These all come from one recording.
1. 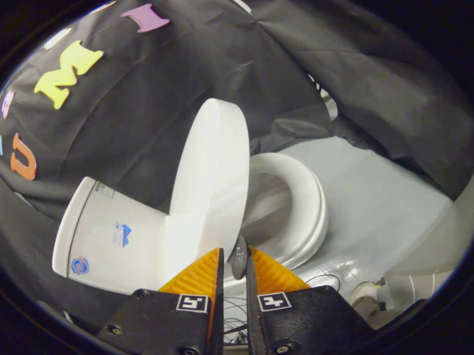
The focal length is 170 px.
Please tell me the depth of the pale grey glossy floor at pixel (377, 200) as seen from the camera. Close to 0.472 meters.
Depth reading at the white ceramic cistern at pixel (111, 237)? The camera is 0.334 meters from the white ceramic cistern at pixel (111, 237).
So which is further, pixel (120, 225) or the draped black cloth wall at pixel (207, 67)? I'd go with the draped black cloth wall at pixel (207, 67).
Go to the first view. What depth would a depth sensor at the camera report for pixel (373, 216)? About 0.448 meters from the camera.
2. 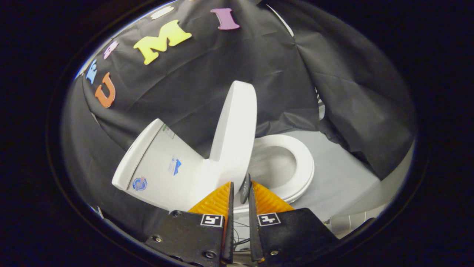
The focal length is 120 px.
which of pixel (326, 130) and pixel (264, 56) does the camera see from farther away Pixel (326, 130), I'd say.
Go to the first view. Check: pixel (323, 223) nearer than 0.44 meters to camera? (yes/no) yes
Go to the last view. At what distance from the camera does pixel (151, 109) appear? It's 0.719 meters away.
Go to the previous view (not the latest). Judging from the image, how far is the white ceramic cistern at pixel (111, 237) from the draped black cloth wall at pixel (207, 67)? Best guess: 0.881 meters.
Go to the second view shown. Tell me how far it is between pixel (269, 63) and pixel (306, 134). roughly 0.705 meters
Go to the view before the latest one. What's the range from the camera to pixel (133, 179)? 0.911 meters, roughly.
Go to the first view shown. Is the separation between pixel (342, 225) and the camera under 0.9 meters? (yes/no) yes
